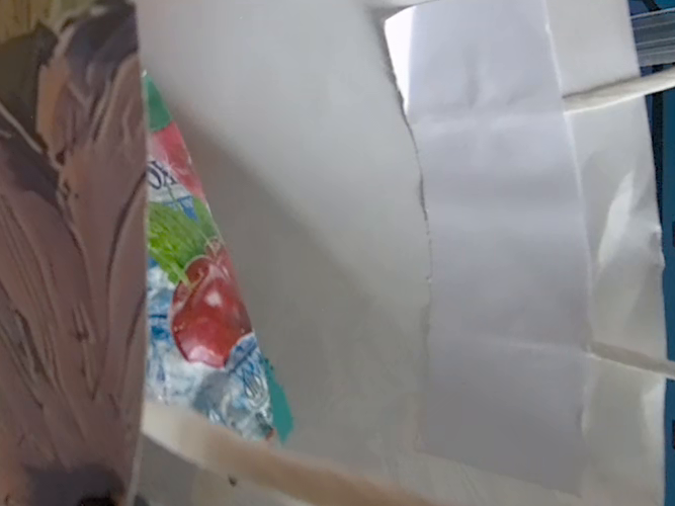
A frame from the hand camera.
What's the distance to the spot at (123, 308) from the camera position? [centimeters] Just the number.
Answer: 7.6
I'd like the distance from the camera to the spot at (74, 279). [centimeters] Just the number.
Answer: 8.0
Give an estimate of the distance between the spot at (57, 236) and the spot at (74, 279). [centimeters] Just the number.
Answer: 0.6
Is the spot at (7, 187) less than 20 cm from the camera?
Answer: Yep
